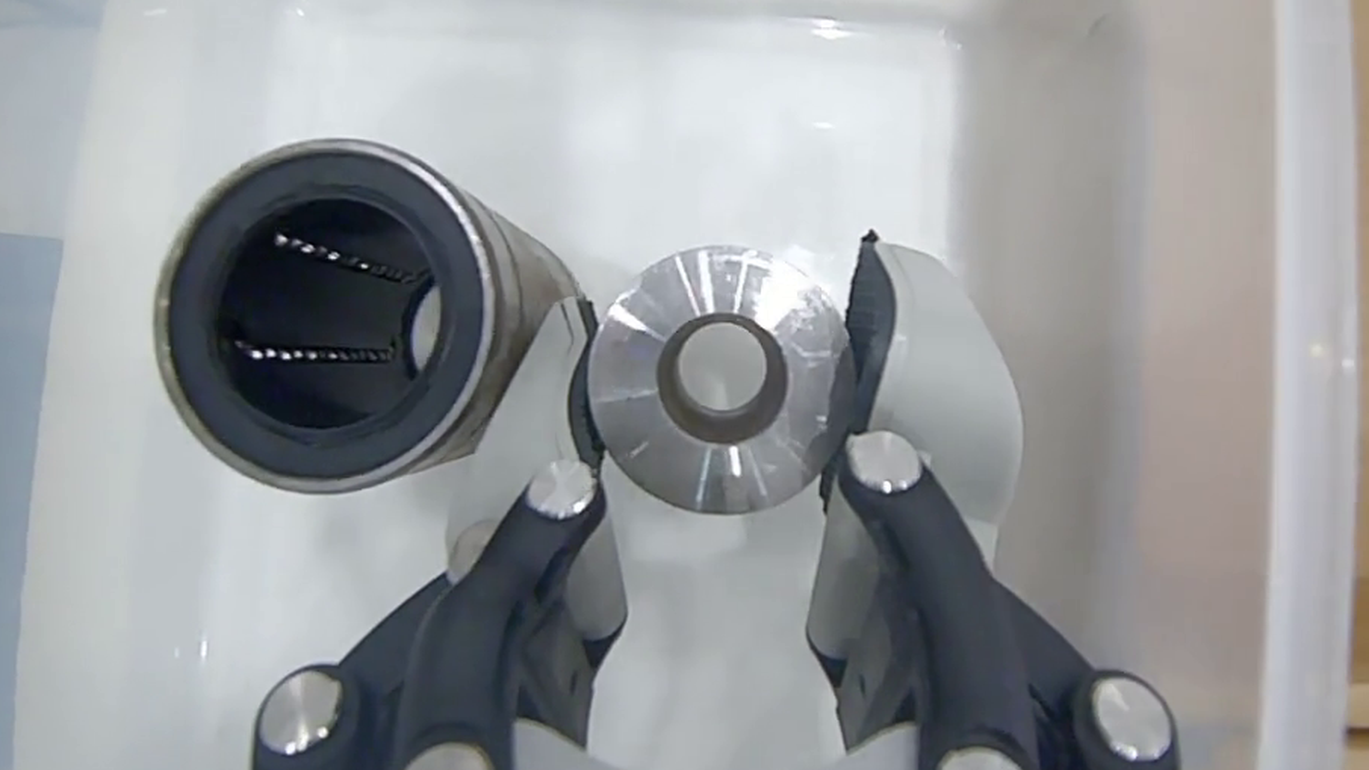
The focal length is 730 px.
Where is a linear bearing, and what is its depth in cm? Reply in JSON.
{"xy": [329, 424], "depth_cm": 11.1}
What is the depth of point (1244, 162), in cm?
8.6
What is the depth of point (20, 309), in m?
0.168
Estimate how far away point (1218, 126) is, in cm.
9.1
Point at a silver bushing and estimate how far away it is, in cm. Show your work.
Position in the image: (649, 385)
Edges: (702, 513), (736, 246)
Size in the image = sqrt((736 - 702)^2 + (513 - 246)^2) = 269 px
Real size ≈ 4.2 cm
Distance = focal length * real size / size in the image = 730 * 4.2 / 269 = 11.4 cm
